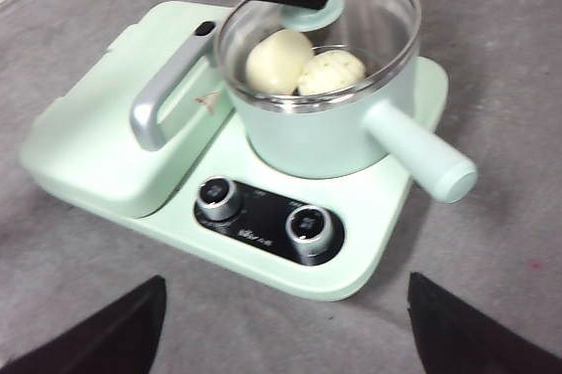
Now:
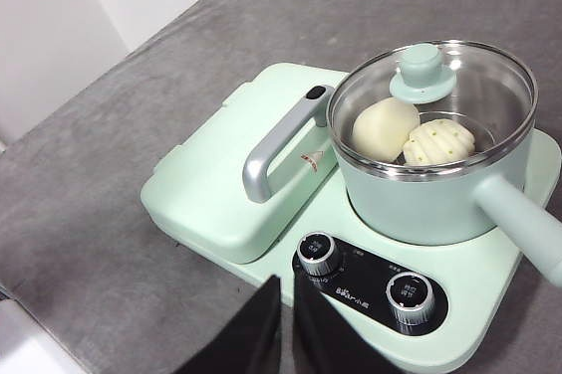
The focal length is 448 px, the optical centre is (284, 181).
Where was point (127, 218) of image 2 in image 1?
[11, 184]
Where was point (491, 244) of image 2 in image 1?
[384, 171]
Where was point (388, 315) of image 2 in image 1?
[290, 250]
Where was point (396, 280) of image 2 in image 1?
[295, 214]
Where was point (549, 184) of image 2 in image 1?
[436, 110]
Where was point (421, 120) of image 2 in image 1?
[315, 53]
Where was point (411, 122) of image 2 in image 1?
[304, 56]
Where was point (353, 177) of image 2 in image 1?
[248, 115]
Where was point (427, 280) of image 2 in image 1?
[325, 211]
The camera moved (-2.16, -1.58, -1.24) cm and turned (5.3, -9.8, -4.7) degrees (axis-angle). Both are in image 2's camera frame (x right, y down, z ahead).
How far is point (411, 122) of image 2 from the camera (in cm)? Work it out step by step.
In image 1: (304, 56)
Lens distortion: small
Corrected for the turn = (304, 56) rotated by (-5.3, 9.8, 4.7) degrees = (389, 102)
Shift in x = 389 - 411 = -22 px
Pixels from centre = 389 - 284 = 105 px
Depth = (focal length * move right - pixels from centre * move ahead) / shift = (448 * (-2.16) - 105 * (-1.24)) / (-22) = (-967.68 - (-130.2)) / (-22) = -837.48 / (-22) = 38.1 cm
